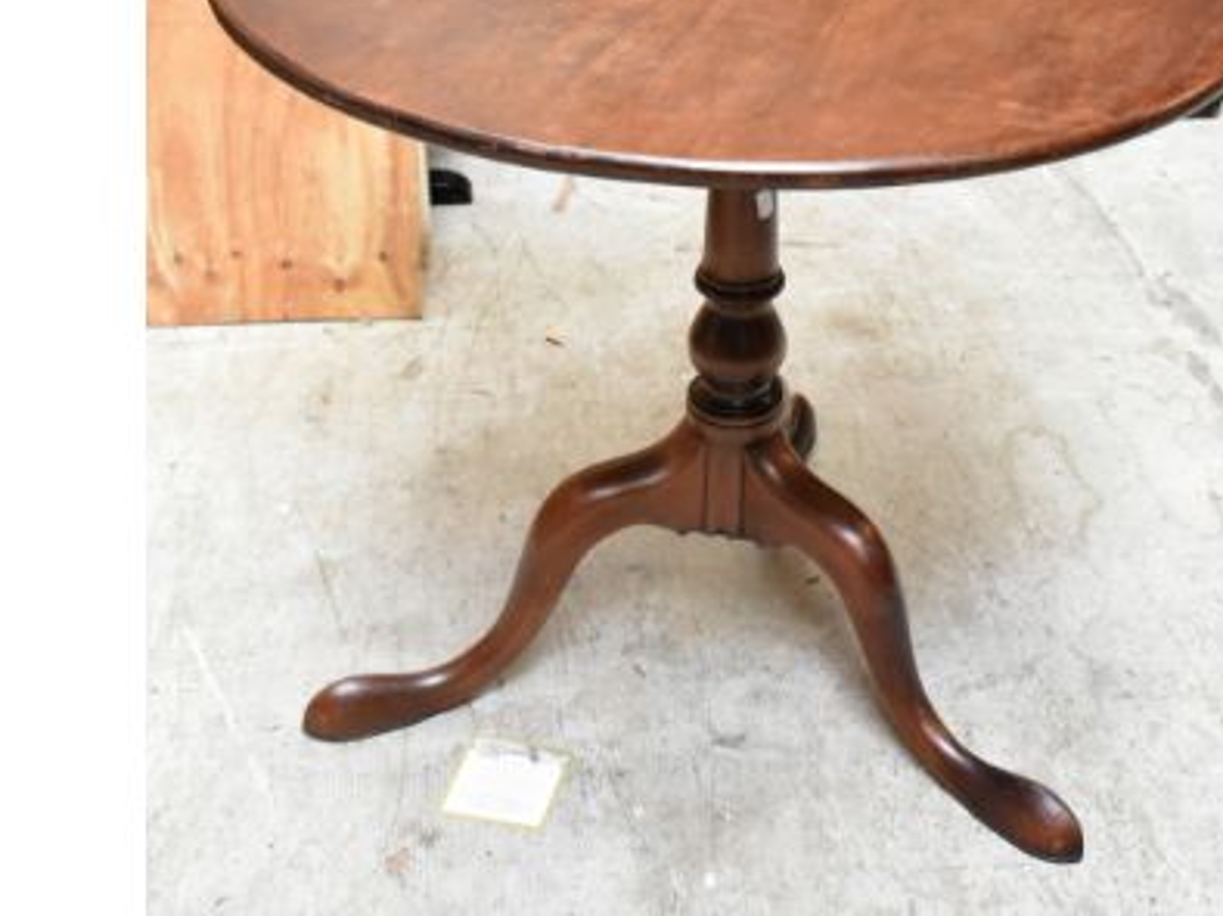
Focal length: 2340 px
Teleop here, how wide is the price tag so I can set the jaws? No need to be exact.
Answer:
about 0.1 metres
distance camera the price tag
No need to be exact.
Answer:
about 2.0 metres
